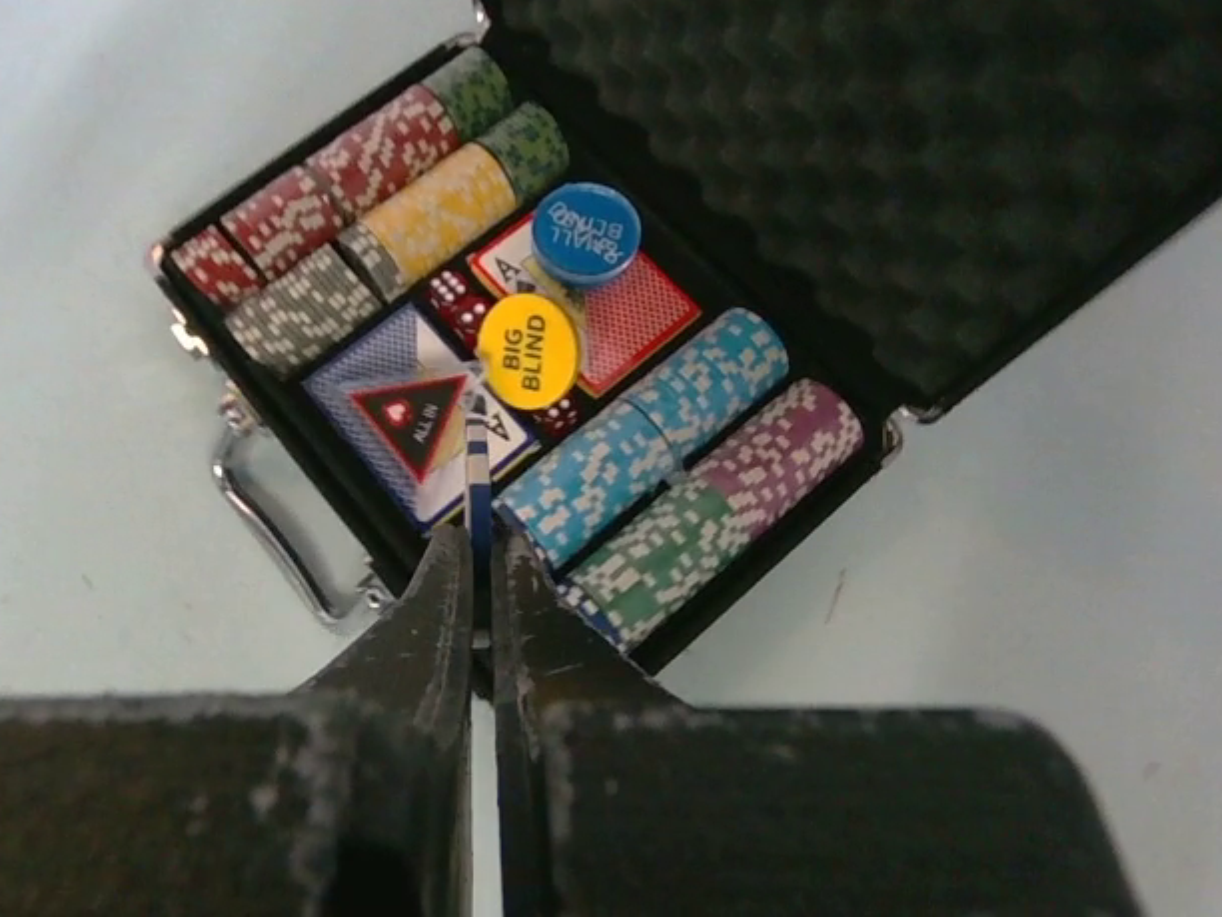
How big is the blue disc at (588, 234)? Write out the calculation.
Physical span ≈ 4.9 cm
Endpoints: (532, 234), (639, 234)
Apparent span = 639 - 532 = 107 px
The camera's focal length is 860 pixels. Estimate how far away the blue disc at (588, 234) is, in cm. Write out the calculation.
Depth = focal length · physical span / apparent span = 860 · 4.9 / 107 = 39.4 cm
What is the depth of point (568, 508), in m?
0.346
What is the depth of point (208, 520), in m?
0.399
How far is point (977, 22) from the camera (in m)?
0.243
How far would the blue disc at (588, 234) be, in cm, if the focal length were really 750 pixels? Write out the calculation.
Depth = focal length · physical span / apparent span = 750 · 4.9 / 107 = 34.3 cm
